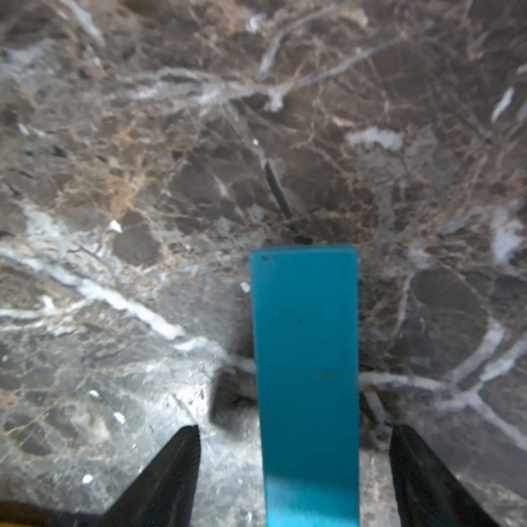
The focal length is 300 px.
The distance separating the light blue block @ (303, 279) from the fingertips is 0.051 m.
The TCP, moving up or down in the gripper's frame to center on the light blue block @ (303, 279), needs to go 0.050 m up.
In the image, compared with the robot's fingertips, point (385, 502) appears lower.
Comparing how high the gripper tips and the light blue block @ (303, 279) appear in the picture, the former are lower.
